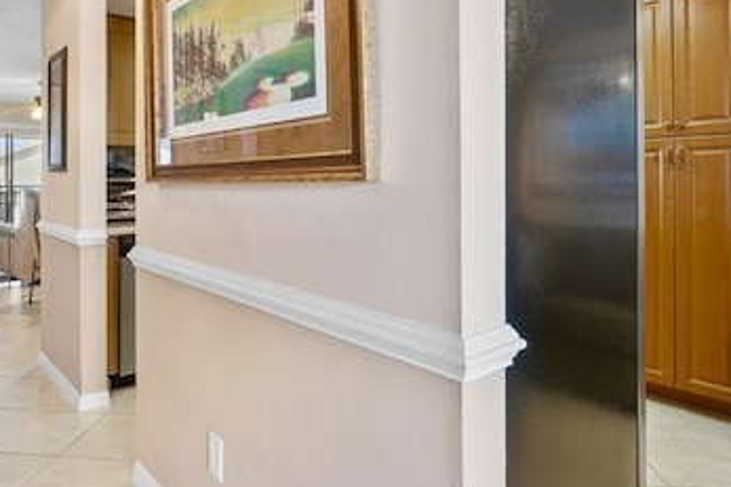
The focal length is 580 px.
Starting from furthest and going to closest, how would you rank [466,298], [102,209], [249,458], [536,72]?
[102,209]
[249,458]
[536,72]
[466,298]

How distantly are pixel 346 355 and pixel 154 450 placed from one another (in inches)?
49.1

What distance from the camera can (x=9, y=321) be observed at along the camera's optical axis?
4601mm

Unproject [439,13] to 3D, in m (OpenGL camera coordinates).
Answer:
(0.13, 0.40, -0.98)

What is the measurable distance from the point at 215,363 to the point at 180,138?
0.69m

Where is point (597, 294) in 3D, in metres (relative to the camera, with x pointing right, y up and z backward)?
(0.56, -0.11, -1.49)

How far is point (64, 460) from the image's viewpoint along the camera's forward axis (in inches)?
97.2

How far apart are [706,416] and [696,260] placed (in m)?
0.78

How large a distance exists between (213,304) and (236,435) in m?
0.37

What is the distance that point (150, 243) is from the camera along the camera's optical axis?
6.68ft

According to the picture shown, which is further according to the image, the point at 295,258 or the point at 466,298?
the point at 295,258

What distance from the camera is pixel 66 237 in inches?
116

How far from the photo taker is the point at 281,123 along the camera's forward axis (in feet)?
4.34

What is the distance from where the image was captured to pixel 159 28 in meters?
1.81

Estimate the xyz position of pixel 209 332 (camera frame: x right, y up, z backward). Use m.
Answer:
(-0.47, -0.26, -1.75)

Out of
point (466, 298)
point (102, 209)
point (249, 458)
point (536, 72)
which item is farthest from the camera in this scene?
point (102, 209)

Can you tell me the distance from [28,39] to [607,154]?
15.9 ft

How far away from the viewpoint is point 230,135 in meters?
1.50

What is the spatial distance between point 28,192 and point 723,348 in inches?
217

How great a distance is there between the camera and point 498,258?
1.09 meters

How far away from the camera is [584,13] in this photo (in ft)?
4.49

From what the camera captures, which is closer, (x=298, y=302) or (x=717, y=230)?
(x=298, y=302)
